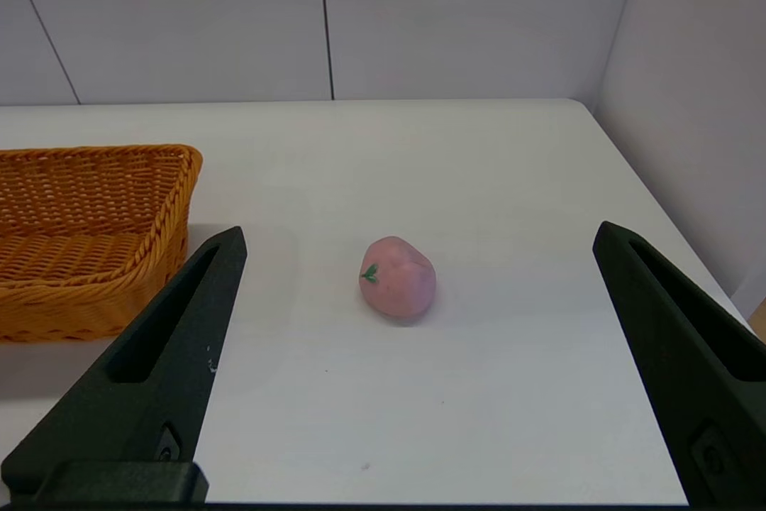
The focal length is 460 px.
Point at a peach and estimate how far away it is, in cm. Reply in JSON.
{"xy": [398, 277], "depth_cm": 30.8}
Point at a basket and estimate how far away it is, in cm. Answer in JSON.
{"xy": [171, 212], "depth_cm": 32.9}
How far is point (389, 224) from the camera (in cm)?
42.9
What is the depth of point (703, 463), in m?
0.08
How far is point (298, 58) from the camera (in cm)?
63.2
